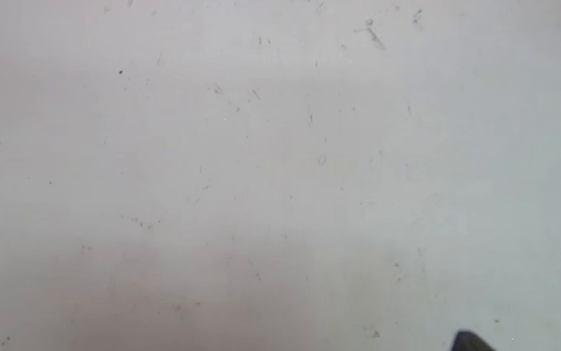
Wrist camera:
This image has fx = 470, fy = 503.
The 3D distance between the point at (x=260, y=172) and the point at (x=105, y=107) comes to 3.2 inches.
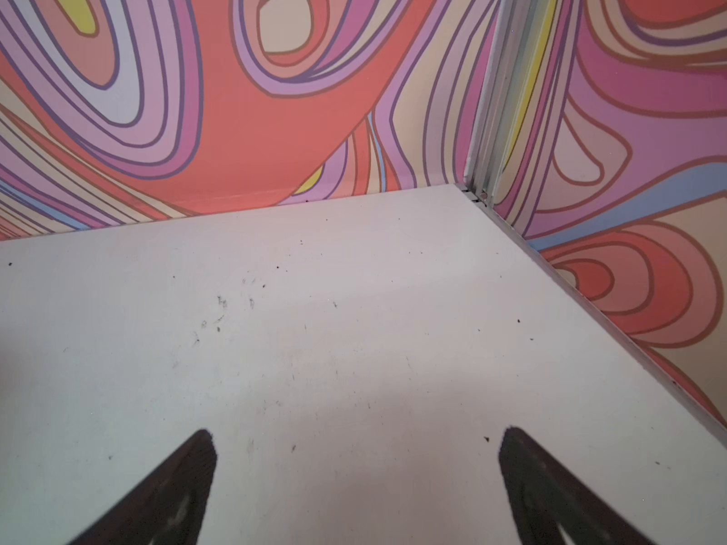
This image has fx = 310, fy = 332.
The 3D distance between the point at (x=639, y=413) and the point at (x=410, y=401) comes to 5.8 inches.
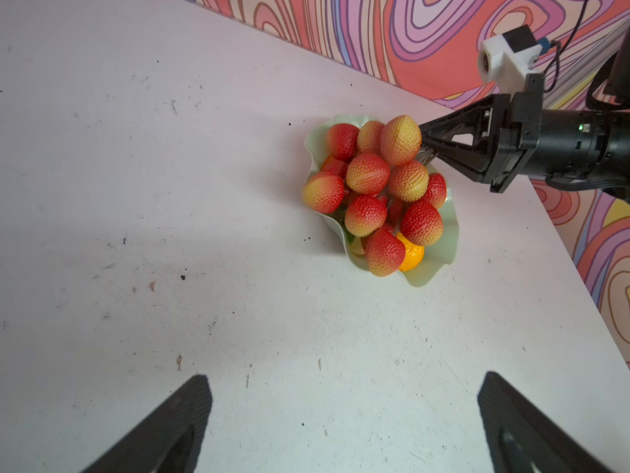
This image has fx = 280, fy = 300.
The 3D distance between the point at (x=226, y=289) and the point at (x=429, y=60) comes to 24.3 inches.
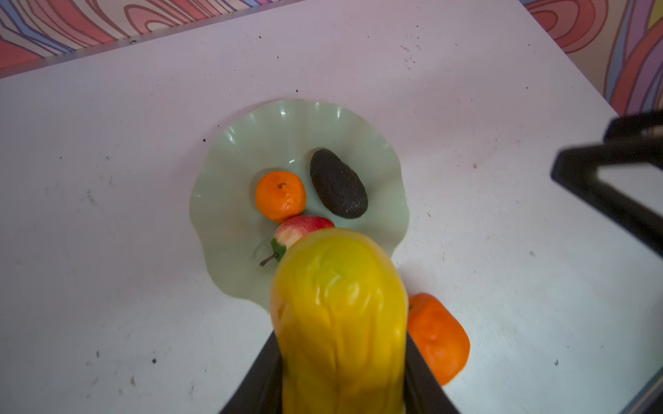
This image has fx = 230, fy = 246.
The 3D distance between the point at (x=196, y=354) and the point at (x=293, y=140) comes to 9.8 inches.
